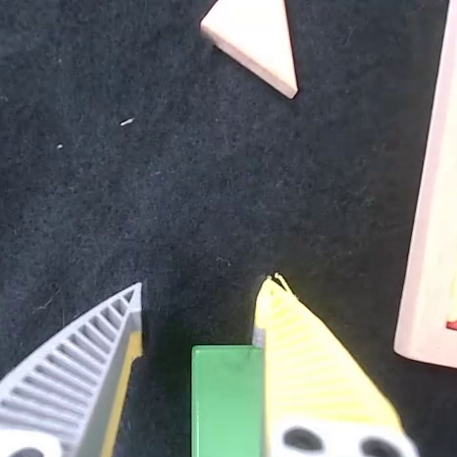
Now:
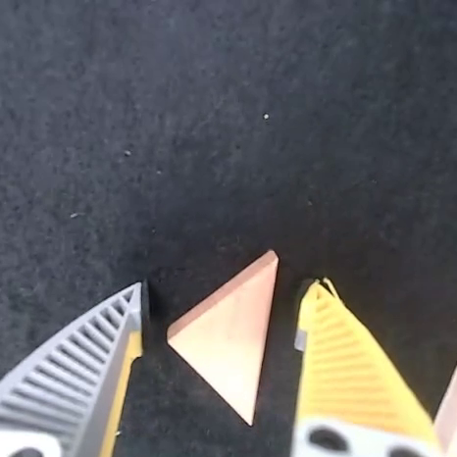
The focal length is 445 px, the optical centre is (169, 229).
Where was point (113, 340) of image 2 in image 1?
on the gripper
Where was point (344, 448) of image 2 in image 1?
on the gripper
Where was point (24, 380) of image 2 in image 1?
on the gripper
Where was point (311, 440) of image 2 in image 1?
on the gripper
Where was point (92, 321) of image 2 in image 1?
on the gripper
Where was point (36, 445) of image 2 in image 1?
on the gripper
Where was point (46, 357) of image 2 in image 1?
on the gripper
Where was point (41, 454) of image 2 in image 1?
on the gripper
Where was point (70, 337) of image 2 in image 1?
on the gripper
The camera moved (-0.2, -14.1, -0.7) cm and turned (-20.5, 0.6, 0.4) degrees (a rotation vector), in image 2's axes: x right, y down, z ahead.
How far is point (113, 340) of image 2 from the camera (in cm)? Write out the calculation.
Match in image 1: it moves with the camera, so can't triangulate
Depth by eye ≈ 10.1 cm
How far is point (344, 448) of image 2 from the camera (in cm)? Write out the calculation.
Match in image 1: it moves with the camera, so can't triangulate
Depth by eye ≈ 7.2 cm
